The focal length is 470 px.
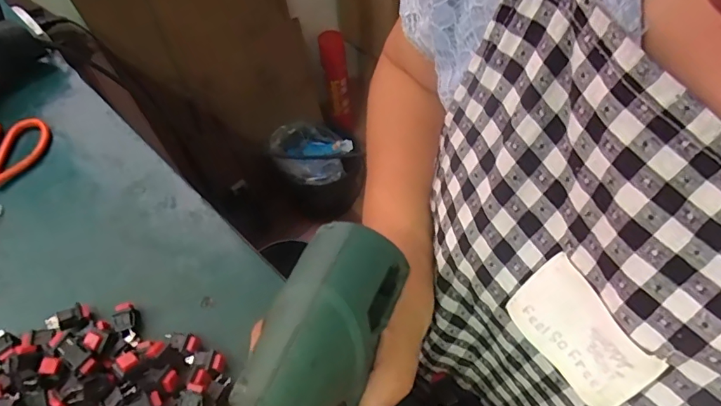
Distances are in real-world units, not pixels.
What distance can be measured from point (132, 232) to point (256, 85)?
71.6cm

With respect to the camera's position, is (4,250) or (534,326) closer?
(534,326)

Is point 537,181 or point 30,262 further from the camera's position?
point 30,262

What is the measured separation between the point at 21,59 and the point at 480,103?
439 millimetres

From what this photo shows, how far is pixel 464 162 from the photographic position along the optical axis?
0.237 metres

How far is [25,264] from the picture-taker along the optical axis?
35.2 cm

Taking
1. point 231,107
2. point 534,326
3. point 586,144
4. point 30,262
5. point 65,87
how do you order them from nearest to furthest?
1. point 586,144
2. point 534,326
3. point 30,262
4. point 65,87
5. point 231,107

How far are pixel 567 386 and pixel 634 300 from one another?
0.055 m

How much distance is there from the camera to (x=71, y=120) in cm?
43.3

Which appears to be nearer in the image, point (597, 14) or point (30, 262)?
point (597, 14)

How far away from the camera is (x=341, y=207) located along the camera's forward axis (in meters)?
1.135

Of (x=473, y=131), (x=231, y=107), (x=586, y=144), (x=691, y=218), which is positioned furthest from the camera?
(x=231, y=107)

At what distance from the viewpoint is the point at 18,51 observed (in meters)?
0.439

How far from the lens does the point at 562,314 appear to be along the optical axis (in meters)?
0.200

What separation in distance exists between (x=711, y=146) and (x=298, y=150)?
0.946 metres

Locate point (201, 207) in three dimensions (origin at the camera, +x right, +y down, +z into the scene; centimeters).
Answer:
(-12.8, 0.4, 37.9)

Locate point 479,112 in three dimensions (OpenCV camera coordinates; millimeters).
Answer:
(58, -44, 231)

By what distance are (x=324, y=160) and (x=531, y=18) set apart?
0.878 m

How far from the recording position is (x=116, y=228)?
1.222ft

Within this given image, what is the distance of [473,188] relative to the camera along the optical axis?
0.756 ft

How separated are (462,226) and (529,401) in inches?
4.04

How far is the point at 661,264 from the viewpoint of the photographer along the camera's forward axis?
169 mm

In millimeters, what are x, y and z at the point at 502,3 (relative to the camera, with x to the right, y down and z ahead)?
(65, -91, 214)
